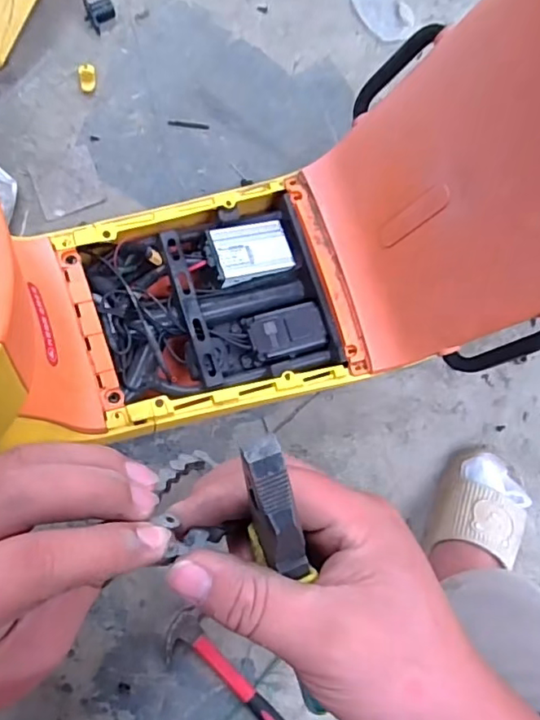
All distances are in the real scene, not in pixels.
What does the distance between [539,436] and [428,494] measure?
0.602ft

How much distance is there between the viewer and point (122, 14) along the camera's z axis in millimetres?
934

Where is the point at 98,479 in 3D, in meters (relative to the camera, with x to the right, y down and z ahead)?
(-0.061, 0.042, 0.190)

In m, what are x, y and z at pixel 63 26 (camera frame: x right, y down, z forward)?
(-0.332, -0.528, 0.914)

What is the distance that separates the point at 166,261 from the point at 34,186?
31.4cm

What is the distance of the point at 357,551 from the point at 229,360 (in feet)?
1.687

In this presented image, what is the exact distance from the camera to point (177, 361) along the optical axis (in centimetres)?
71.2

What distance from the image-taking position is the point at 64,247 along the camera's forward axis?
0.636m

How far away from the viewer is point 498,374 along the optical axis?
851 mm

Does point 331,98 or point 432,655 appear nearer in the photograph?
point 432,655

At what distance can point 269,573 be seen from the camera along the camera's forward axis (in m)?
0.197

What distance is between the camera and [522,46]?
19.49 inches

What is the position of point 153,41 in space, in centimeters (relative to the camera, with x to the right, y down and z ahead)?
(-19.0, -50.7, 93.0)

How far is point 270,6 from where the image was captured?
95.3cm

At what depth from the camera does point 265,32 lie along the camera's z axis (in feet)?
3.090

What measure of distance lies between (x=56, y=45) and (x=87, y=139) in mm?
171

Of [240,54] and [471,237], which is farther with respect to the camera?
[240,54]

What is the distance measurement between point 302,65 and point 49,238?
0.537 m

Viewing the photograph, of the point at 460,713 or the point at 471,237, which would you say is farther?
the point at 471,237

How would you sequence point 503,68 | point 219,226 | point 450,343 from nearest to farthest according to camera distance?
point 503,68 < point 450,343 < point 219,226

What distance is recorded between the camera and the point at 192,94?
908 millimetres

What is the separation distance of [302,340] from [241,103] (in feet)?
1.429

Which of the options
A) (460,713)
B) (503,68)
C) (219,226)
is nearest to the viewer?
(460,713)
